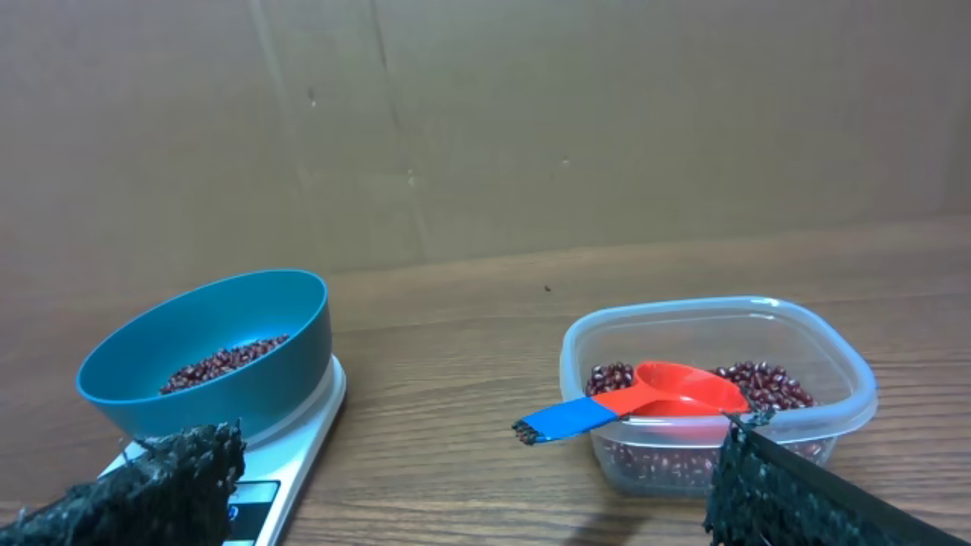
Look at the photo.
What side-to-side motion aligns the claw with the container at (713, 332)?
[1] left by 158 mm
[2] right by 158 mm
-> 2
How far is it from the fingertips to the white scale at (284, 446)?
[1] 623 mm
[2] 296 mm
[3] 905 mm
[4] 430 mm
-> 2
lateral offset of the blue bowl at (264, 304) from the gripper fingers?
[1] left by 191 mm
[2] right by 191 mm
-> 1
